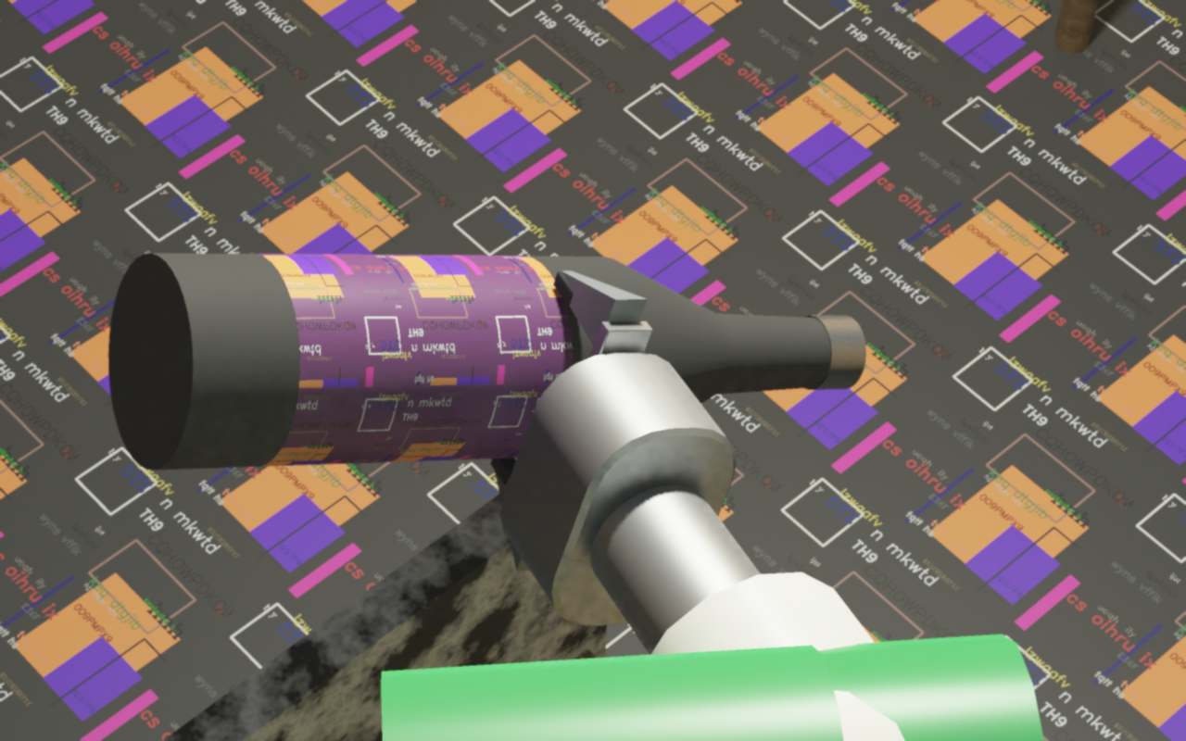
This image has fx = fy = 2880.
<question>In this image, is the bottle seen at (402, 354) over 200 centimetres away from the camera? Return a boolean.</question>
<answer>false</answer>
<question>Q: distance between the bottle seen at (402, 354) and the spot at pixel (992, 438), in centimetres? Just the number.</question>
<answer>115</answer>
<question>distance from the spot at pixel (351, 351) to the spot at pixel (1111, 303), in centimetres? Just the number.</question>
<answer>128</answer>
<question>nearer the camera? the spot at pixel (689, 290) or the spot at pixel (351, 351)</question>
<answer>spot at pixel (351, 351)</answer>
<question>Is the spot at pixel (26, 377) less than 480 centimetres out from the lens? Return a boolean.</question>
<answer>true</answer>
